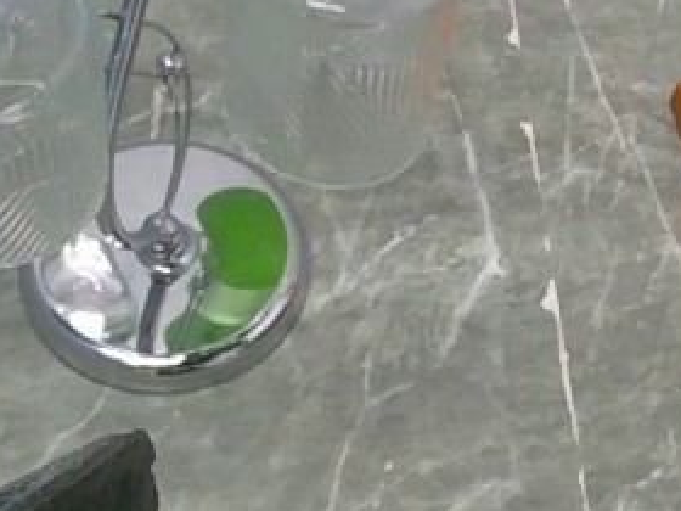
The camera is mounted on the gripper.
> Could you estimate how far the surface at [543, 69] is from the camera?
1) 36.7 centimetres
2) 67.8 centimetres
2
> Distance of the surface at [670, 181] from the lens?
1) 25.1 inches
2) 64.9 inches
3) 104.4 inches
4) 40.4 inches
1
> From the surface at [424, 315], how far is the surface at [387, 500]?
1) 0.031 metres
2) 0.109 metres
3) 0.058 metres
2
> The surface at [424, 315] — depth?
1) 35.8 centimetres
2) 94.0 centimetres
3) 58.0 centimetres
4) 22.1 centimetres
3
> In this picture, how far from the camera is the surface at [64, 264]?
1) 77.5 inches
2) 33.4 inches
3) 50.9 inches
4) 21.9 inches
4
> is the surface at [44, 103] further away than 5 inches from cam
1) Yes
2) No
1
